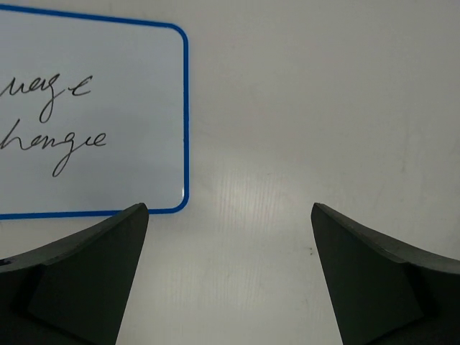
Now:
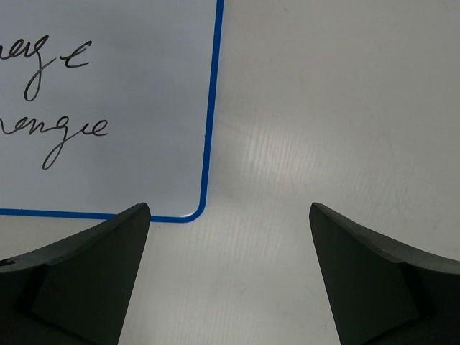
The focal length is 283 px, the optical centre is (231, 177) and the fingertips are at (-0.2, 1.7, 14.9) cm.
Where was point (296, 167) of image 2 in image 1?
[259, 161]
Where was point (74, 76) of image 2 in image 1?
[78, 102]
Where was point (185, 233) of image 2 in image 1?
[172, 222]
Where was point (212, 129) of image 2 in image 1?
[188, 134]
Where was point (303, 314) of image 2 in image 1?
[285, 291]
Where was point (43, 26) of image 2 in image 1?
[55, 67]
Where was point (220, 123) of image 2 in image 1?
[194, 129]
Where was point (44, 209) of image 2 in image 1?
[53, 211]
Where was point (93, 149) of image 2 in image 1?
[94, 157]
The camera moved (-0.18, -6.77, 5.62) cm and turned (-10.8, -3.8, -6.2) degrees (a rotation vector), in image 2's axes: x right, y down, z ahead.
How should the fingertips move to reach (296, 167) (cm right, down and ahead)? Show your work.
Same point in image 1: (259, 161)
Lens distortion: small
Without the rotation = (259, 161) rotated by (10.8, 3.8, 6.2) degrees = (284, 110)
Shift in y = 110 - 167 = -57 px
Pixels from centre = 110 - 177 = -67 px
Depth = (focal length * move down - pixels from centre * move ahead) / shift = (283 * (-6.77) - (-67) * 5.62) / (-57) = (-1915.91 - (-376.54)) / (-57) = -1539.37 / (-57) = 27.0 cm
Right of the camera = (x - centre x) * depth / focal length = (296 - 231) * 27.0 / 283 = 6.2 cm
Down from the camera = (y - centre y) * depth / focal length = (167 - 177) * 27.0 / 283 = -1.0 cm
From the fingertips = (right, down, depth) - fingertips = (6.2, -1.0, 27.0) - (-0.2, 1.7, 14.9) = (6.4, -2.7, 12.1) cm
Between the fingers? no
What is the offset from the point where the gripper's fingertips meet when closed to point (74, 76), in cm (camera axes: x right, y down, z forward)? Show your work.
Same point in image 1: (78, 102)
Lens distortion: small
Without the rotation = (78, 102) rotated by (10.8, 3.8, 6.2) degrees = (103, 29)
Shift in y = 29 - 76 = -47 px
Pixels from centre = 29 - 177 = -148 px
Depth = (focal length * move down - pixels from centre * move ahead) / shift = (283 * (-6.77) - (-148) * 5.62) / (-47) = (-1915.91 - (-831.76)) / (-47) = -1084.15 / (-47) = 23.1 cm
Right of the camera: about -13.0 cm
Down from the camera: about -8.3 cm
From the fingertips = (right, down, depth) - fingertips = (-13.0, -8.3, 23.1) - (-0.2, 1.7, 14.9) = (-12.8, -10.0, 8.2) cm
Between the fingers? no
